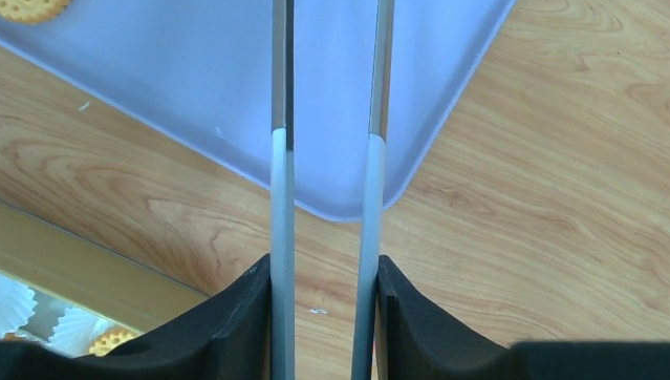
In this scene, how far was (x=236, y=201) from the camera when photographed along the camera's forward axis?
244 mm

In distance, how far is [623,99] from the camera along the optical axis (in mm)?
241

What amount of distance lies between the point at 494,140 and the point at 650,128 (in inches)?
3.46

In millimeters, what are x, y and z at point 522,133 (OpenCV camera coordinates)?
(102, -30, 242)

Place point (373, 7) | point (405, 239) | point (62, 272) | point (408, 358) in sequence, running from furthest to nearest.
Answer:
point (405, 239) → point (373, 7) → point (62, 272) → point (408, 358)

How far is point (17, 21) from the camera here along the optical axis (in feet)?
0.72

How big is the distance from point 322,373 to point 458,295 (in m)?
0.09

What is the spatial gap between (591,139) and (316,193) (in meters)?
0.15

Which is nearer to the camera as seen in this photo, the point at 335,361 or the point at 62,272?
the point at 62,272

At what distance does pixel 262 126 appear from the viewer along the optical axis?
0.24 metres

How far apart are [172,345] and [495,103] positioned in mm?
213

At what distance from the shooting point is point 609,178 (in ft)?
0.81

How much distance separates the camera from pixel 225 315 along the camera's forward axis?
0.301 ft

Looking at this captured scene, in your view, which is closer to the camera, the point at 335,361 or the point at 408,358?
the point at 408,358

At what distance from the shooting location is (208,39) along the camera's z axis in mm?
229

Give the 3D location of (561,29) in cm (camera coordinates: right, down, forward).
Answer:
(11.9, -8.4, 23.5)

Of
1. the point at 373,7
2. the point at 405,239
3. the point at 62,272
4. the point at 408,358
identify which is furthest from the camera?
the point at 405,239

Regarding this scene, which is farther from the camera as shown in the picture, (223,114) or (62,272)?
(223,114)

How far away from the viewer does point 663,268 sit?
25.6 centimetres

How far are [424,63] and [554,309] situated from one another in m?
0.16

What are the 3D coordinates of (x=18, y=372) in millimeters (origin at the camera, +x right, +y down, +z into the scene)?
(-24, 14, 33)

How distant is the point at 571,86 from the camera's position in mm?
239

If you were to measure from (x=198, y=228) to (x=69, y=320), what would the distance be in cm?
8.2
